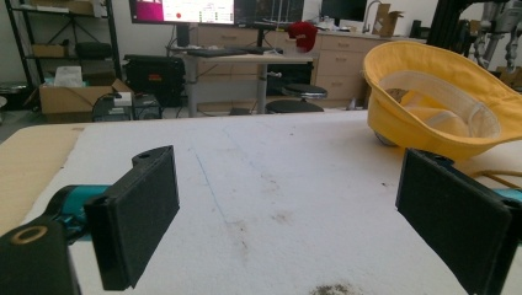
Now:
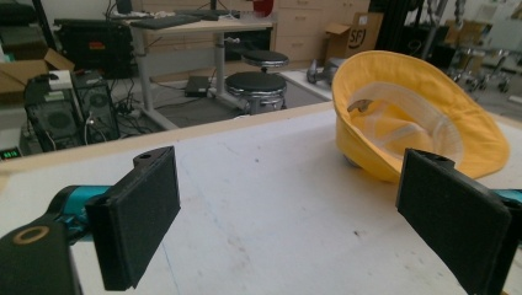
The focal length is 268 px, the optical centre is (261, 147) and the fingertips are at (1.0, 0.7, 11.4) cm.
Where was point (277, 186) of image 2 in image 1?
[309, 150]
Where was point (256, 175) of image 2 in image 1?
[290, 142]
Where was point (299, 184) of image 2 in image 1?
[330, 151]
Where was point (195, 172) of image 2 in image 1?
[235, 136]
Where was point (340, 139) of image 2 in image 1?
[370, 114]
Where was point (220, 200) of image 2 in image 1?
[257, 153]
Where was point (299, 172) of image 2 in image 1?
[330, 144]
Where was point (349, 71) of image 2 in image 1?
[380, 55]
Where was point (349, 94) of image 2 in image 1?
[380, 75]
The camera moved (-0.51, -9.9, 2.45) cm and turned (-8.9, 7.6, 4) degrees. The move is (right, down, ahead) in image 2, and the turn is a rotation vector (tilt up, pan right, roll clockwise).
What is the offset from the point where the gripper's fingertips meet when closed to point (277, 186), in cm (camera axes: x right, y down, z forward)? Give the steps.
Same point in image 1: (309, 150)
Lens distortion: small
Without the rotation = (309, 150) rotated by (8.9, -7.6, -4) degrees = (272, 106)
Disparity in y = 106 - 186 = -80 px
Pixels from centre = 106 - 147 = -41 px
Depth = (focal length × move down - pixels from centre × move ahead) / disparity = (268 × (-9.9) - (-41) × 2.45) / (-80) = (-2653.2 - (-100.45)) / (-80) = -2552.75 / (-80) = 31.9 cm
Right of the camera = (x - centre x) × depth / focal length = (277 - 261) × 31.9 / 268 = 1.9 cm
Down from the camera = (y - centre y) × depth / focal length = (186 - 147) × 31.9 / 268 = 4.6 cm
Offset = (right, down, depth) - fingertips = (1.9, 4.6, 31.9) - (1.0, 0.7, 11.4) = (0.9, 3.9, 20.5) cm
Between the fingers? no
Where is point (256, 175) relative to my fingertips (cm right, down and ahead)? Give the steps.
Same point in image 1: (290, 142)
Lens distortion: small
Without the rotation = (290, 142) rotated by (8.9, -7.6, -4) degrees = (253, 99)
Disparity in y = 99 - 175 = -76 px
Pixels from centre = 99 - 147 = -48 px
Depth = (focal length × move down - pixels from centre × move ahead) / disparity = (268 × (-9.9) - (-48) × 2.45) / (-76) = (-2653.2 - (-117.6)) / (-76) = -2535.6 / (-76) = 33.4 cm
Right of the camera = (x - centre x) × depth / focal length = (256 - 261) × 33.4 / 268 = -0.6 cm
Down from the camera = (y - centre y) × depth / focal length = (175 - 147) × 33.4 / 268 = 3.5 cm
Offset = (right, down, depth) - fingertips = (-0.6, 3.5, 33.4) - (1.0, 0.7, 11.4) = (-1.6, 2.8, 22.0) cm
Between the fingers? no
